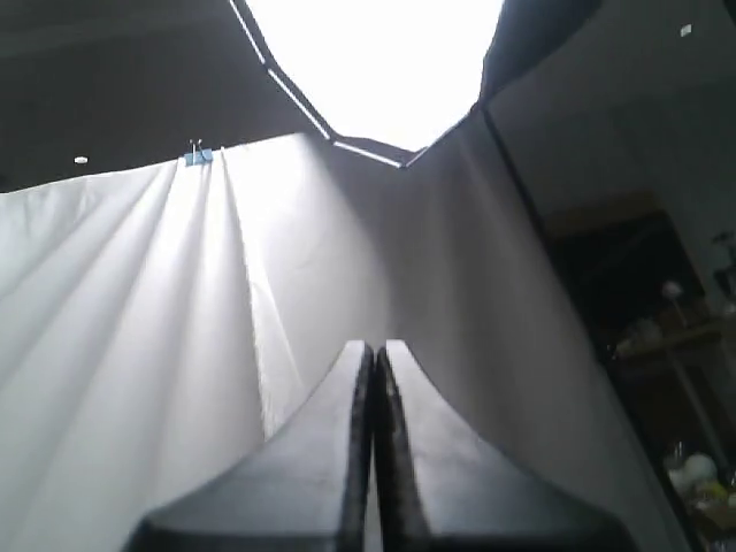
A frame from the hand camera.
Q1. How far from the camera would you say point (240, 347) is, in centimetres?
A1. 94.1 centimetres

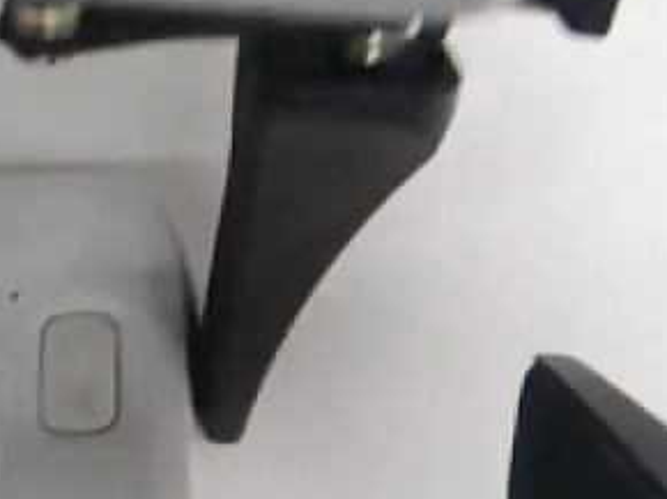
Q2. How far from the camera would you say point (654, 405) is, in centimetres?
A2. 19.2 centimetres

